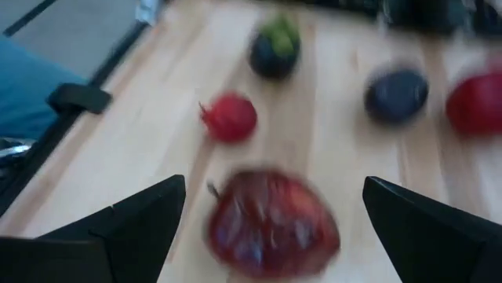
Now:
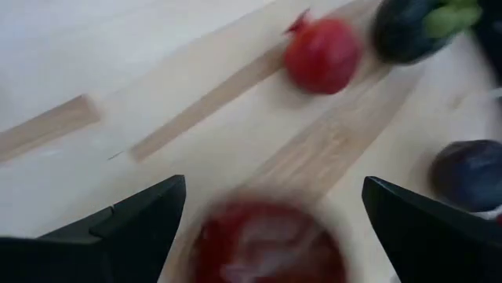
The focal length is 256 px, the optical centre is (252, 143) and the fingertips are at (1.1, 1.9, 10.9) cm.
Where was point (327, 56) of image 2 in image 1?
[230, 119]
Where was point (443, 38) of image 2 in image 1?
[294, 48]
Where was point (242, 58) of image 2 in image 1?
[192, 152]
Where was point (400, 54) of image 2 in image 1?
[282, 72]
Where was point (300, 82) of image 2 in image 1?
[232, 140]
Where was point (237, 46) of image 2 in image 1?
[183, 150]
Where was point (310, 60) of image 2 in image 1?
[224, 127]
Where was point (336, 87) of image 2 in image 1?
[252, 128]
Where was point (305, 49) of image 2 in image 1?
[217, 124]
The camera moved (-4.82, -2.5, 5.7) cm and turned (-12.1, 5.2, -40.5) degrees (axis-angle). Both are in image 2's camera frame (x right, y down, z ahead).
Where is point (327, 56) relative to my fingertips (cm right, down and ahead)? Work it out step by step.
Same point in image 1: (230, 119)
Lens distortion: small
With the camera's turn undone = (230, 119) rotated by (12.1, -5.2, 40.5) degrees = (248, 49)
Disparity in x = 248 − 327 = -79 px
Pixels from centre = 248 − 252 = -4 px
Depth = (focal length × move right − pixels from centre × move ahead) / disparity = (256 × (-4.82) − (-4) × 5.7) / (-79) = (-1233.92 − (-22.8)) / (-79) = -1211.12 / (-79) = 15.3 cm
Right of the camera = (x − centre x) × depth / focal length = (327 − 252) × 15.3 / 256 = 4.5 cm
Down from the camera = (y − centre y) × depth / focal length = (56 − 143) × 15.3 / 256 = -5.2 cm
Offset = (right, down, depth) − fingertips = (4.5, -5.2, 15.3) − (1.1, 1.9, 10.9) = (3.4, -7.1, 4.4) cm
Would the fingertips close on that exact spot? no
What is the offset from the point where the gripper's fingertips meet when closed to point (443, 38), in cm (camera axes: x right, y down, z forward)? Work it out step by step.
Same point in image 1: (294, 48)
Lens distortion: small
With the camera's turn undone = (294, 48) rotated by (12.1, -5.2, 40.5) degrees = (349, 36)
Disparity in x = 349 − 443 = -94 px
Pixels from centre = 349 − 252 = 97 px
Depth = (focal length × move right − pixels from centre × move ahead) / disparity = (256 × (-4.82) − 97 × 5.7) / (-94) = (-1233.92 − 552.9) / (-94) = -1786.82 / (-94) = 19.0 cm
Right of the camera ≈ 14.4 cm
Down from the camera ≈ -7.8 cm
Offset = (right, down, depth) − fingertips = (14.4, -7.8, 19.0) − (1.1, 1.9, 10.9) = (13.3, -9.7, 8.1) cm
Would the fingertips close on that exact spot? no
